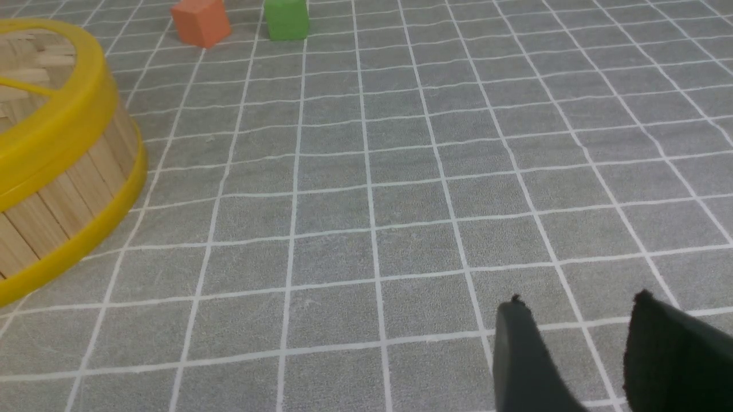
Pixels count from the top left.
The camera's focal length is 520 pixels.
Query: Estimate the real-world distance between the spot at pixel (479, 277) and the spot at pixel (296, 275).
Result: 97 millimetres.
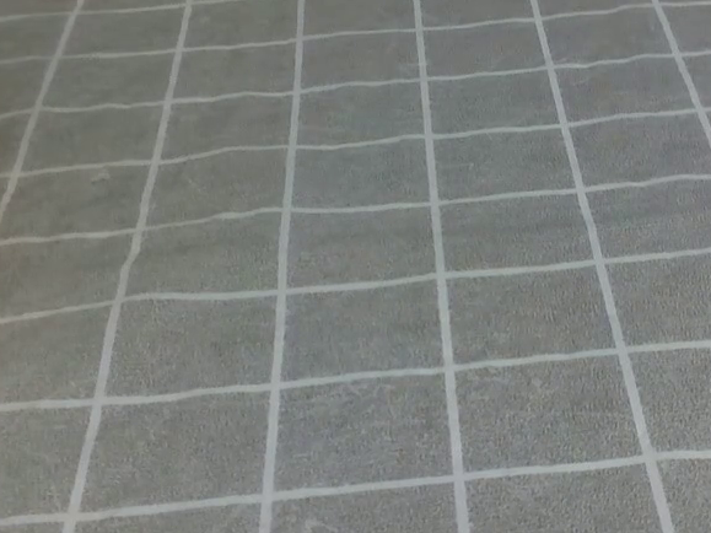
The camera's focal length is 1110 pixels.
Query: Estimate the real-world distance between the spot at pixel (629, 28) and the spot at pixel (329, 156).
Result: 131 millimetres.
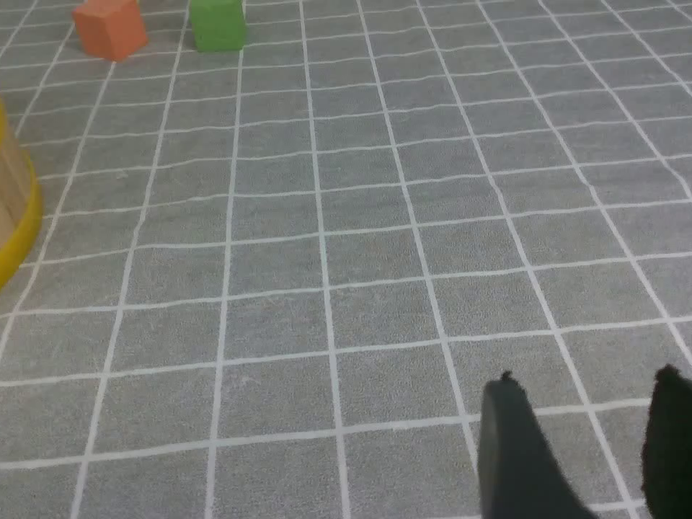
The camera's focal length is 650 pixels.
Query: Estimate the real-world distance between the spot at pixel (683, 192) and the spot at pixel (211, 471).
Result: 268 millimetres.
